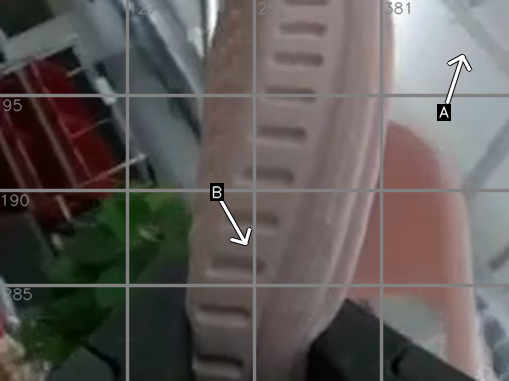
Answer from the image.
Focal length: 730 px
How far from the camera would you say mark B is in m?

0.08 metres

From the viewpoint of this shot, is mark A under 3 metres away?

No

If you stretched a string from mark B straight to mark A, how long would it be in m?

4.26 metres

